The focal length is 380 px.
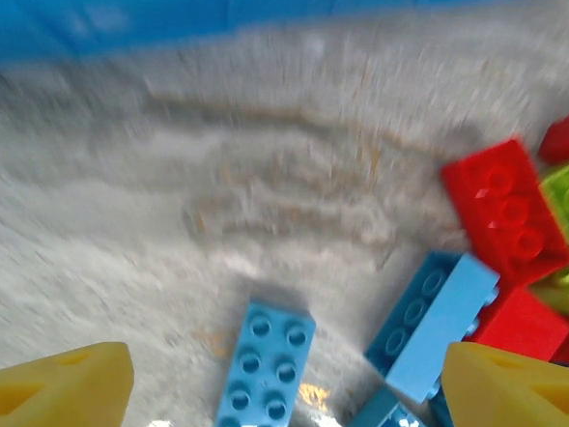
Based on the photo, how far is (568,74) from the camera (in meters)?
0.20

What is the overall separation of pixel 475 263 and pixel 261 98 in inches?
4.92

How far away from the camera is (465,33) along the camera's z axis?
0.653 ft

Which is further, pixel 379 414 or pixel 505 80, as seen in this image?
pixel 505 80

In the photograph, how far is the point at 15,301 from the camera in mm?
175

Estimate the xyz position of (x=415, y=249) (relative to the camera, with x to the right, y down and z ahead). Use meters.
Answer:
(0.066, 0.018, 0.191)

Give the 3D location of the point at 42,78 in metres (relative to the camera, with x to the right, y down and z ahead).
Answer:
(-0.117, -0.065, 0.181)

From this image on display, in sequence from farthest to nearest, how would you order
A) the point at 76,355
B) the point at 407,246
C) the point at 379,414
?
the point at 407,246
the point at 379,414
the point at 76,355

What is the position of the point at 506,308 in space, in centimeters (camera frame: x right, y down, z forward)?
(9.5, 4.1, 16.1)

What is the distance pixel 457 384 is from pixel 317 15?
5.95 inches

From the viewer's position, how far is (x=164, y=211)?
0.18 m

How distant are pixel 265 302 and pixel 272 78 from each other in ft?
0.36

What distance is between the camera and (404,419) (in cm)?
16.4

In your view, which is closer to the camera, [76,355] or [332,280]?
[76,355]

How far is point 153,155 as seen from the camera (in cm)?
18.3

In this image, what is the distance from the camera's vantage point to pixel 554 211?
0.17m

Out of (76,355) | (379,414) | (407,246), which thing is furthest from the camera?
(407,246)

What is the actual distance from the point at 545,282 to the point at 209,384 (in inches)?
6.64

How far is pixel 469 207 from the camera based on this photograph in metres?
0.18

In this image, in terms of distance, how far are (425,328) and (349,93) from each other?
0.12 metres

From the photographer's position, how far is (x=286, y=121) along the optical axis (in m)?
0.19

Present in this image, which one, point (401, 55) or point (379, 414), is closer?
point (379, 414)

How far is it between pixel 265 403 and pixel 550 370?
118 millimetres
